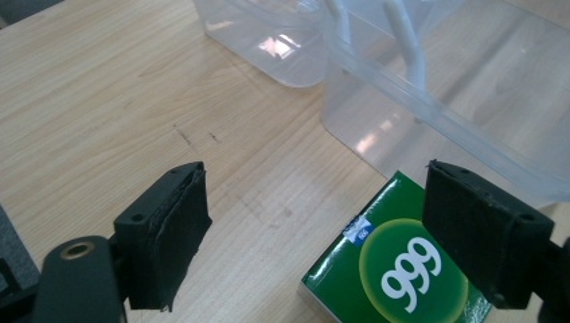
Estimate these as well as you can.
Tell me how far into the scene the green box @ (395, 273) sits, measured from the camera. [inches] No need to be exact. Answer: about 6 inches
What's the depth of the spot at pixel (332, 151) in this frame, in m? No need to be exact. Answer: about 0.27 metres
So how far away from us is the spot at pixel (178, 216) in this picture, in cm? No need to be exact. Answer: about 8 centimetres
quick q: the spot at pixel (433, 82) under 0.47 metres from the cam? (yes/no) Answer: yes
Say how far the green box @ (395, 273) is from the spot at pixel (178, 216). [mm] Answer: about 116 millimetres
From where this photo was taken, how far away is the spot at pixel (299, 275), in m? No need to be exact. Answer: about 0.22 metres
